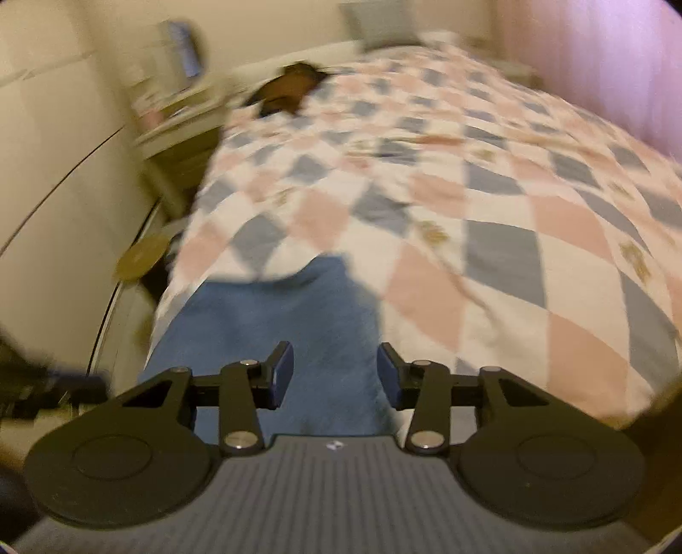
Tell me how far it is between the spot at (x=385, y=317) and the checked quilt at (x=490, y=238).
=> Roughly 22.1cm.
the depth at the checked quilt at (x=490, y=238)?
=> 47.7cm, roughly.
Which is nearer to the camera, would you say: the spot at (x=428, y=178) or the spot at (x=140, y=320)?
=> The spot at (x=428, y=178) is the nearer one.
